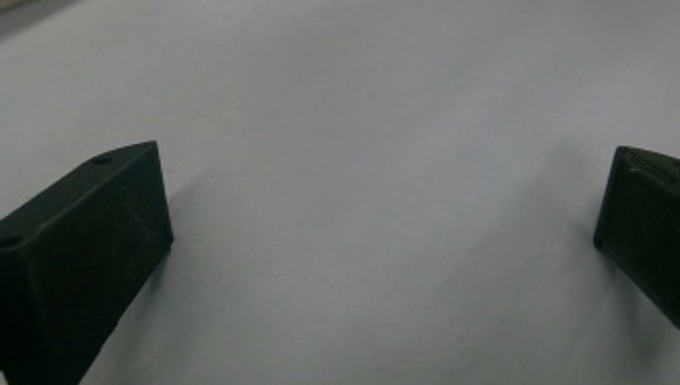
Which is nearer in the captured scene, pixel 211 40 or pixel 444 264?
pixel 444 264

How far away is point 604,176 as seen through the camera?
0.342ft

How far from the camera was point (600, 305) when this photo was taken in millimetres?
93

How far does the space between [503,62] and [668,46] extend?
0.158ft

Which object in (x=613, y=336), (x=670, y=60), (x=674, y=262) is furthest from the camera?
(x=670, y=60)

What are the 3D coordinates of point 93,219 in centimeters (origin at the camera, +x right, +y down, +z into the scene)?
(-3.6, 0.4, 6.7)

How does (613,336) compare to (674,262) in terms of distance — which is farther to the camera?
(613,336)

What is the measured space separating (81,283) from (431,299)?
0.208ft

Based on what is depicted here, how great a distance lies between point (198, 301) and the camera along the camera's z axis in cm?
9.3

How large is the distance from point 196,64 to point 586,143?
0.329 feet

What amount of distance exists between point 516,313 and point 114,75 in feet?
0.364

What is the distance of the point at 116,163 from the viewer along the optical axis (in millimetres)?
75

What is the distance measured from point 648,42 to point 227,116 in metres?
0.116

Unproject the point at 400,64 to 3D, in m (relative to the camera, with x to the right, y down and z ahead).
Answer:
(0.016, -0.034, 0.116)

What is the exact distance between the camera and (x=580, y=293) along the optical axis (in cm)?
9.4

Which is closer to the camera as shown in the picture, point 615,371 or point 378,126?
point 615,371

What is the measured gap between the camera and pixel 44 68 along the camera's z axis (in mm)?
115

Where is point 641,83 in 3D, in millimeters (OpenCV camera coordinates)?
(80, -29, 114)

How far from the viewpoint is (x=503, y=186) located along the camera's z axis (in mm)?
103

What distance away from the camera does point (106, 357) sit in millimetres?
89

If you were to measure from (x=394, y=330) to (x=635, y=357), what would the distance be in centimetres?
4.9

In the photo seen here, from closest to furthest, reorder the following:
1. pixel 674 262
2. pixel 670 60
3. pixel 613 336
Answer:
pixel 674 262, pixel 613 336, pixel 670 60

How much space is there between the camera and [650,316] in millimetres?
92
